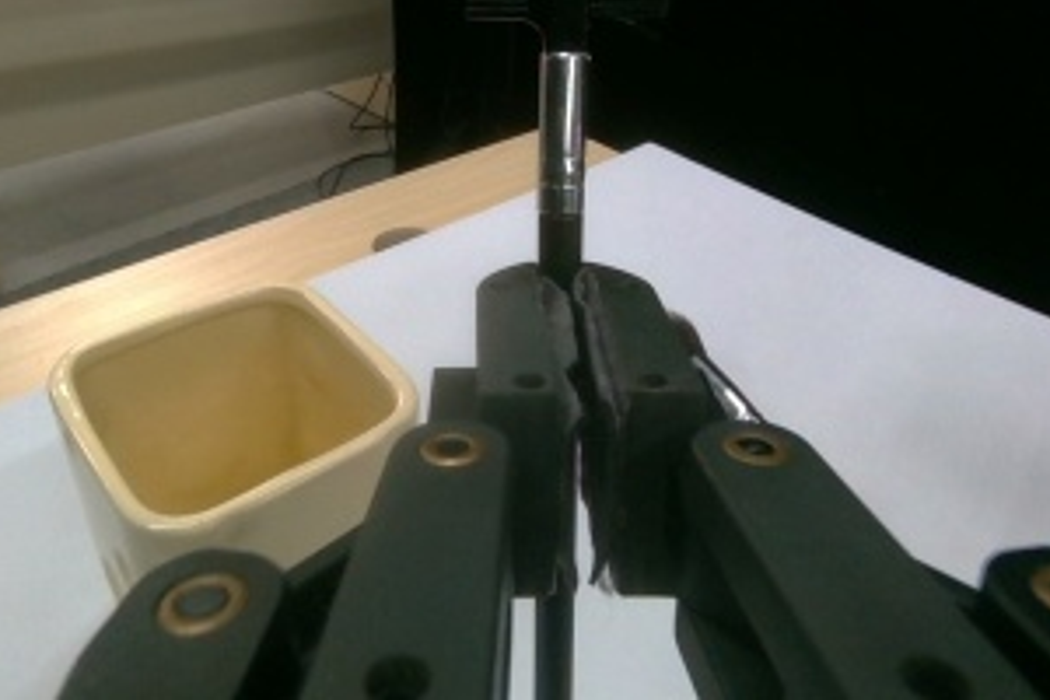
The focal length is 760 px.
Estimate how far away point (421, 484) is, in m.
0.067
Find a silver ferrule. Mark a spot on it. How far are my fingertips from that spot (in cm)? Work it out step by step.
Where the fingertips would meet: at (552, 330), depth ≈ 11.4 cm
Silver ferrule: at (561, 75), depth ≈ 10.6 cm
Forward = object depth − fingertip depth = 10.6 − 11.4 = -0.8 cm
Right of the fingertips ≈ 0.1 cm
Down from the fingertips ≈ -3.6 cm
Straight-line distance = √(forward² + right² + down²) = √((-0.8)² + 0.1² + (-3.6)²) = 3.7 cm
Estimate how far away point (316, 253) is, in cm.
49.0
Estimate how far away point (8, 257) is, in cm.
147.4
